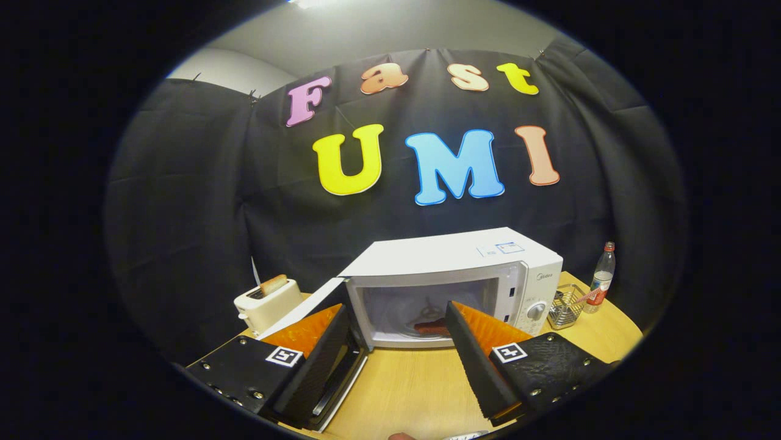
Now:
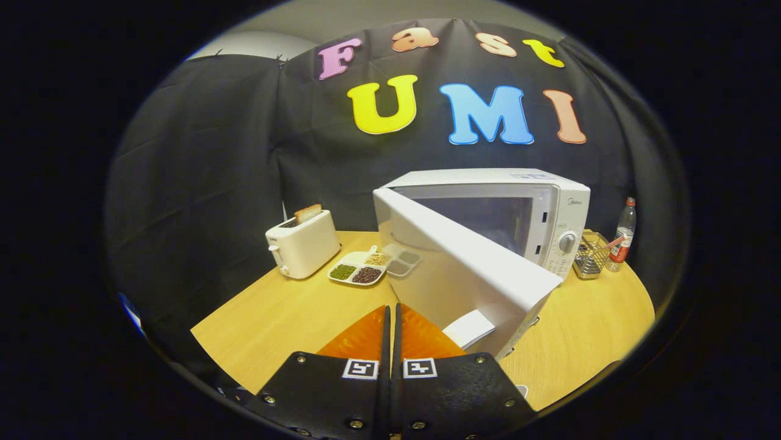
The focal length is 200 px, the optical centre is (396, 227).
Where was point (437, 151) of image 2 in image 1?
[403, 214]
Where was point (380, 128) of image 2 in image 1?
[345, 188]
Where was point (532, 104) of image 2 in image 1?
[503, 148]
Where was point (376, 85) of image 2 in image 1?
[341, 137]
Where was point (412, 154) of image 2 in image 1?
[377, 218]
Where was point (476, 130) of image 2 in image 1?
[444, 187]
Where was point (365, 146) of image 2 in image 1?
[330, 207]
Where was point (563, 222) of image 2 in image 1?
[531, 296]
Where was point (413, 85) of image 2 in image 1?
[379, 137]
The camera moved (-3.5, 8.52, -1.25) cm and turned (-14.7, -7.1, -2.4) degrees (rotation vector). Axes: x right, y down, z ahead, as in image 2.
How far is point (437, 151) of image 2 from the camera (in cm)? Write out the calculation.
Same point in image 1: (403, 214)
Lens distortion: too large to triangulate
Depth ~ 69.2 cm
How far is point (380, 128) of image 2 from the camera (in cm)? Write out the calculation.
Same point in image 1: (345, 188)
Lens distortion: too large to triangulate
Depth ~ 70.8 cm
